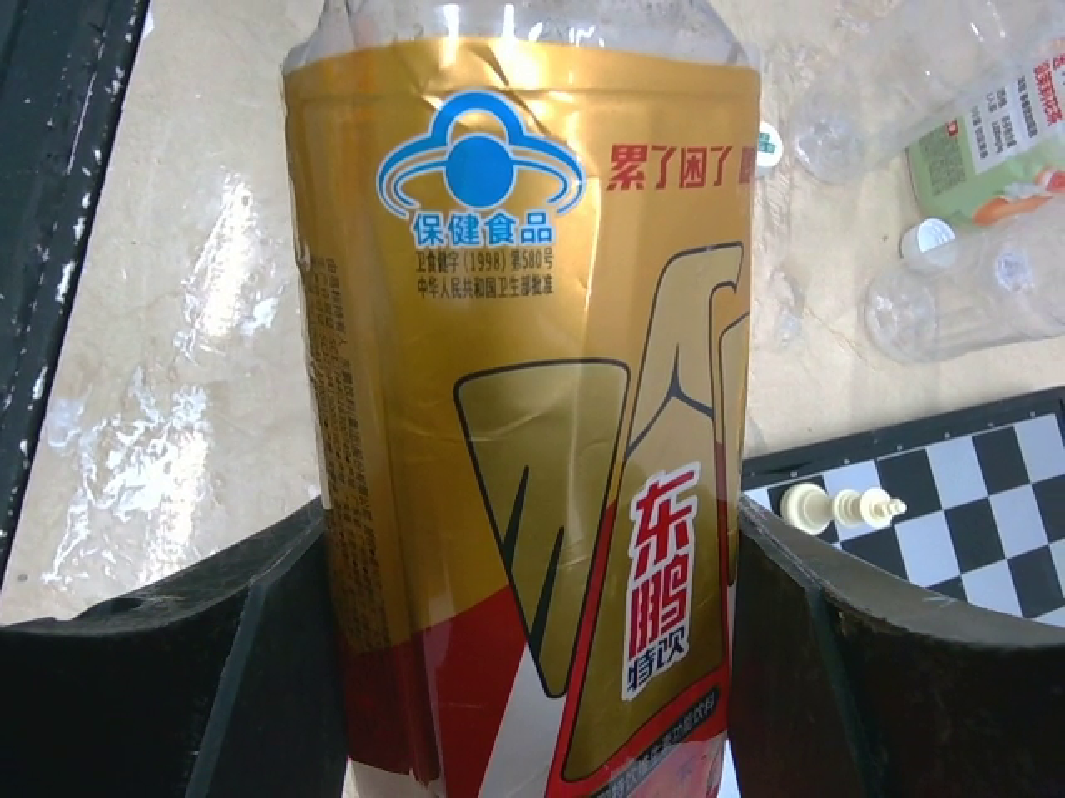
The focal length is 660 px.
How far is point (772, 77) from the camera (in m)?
0.396
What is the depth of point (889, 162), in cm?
41.2
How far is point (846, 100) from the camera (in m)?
0.393
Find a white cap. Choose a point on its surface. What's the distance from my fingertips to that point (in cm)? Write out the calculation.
Where the fingertips would meet: at (539, 487), depth ≈ 14.9 cm
White cap: at (771, 145), depth ≈ 37.1 cm
Ahead = object depth − fingertip depth = 37.1 − 14.9 = 22.2 cm
Right of the fingertips ≈ 13.0 cm
Down from the fingertips ≈ -16.8 cm
Straight-line distance = √(ahead² + right² + down²) = √(22.2² + 13.0² + (-16.8)²) = 30.7 cm
